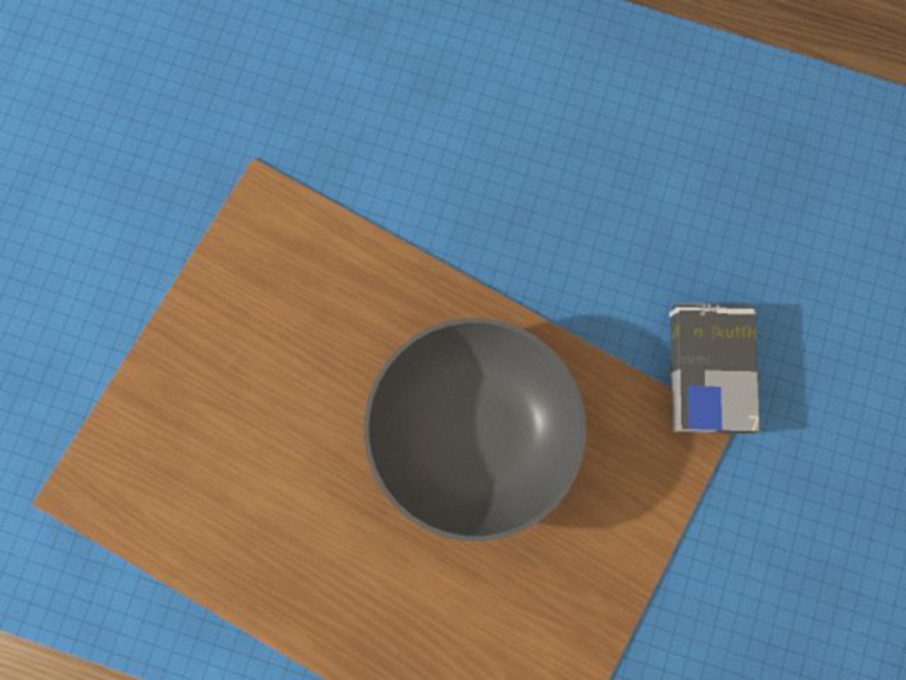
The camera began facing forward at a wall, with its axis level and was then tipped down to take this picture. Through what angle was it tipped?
Roughly 80°.
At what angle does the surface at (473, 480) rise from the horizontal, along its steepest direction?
Roughly 5°.
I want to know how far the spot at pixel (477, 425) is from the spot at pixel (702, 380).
Roughly 6 inches.
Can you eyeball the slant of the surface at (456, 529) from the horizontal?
Roughly 66°.
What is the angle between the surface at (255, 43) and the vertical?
Roughly 90°.
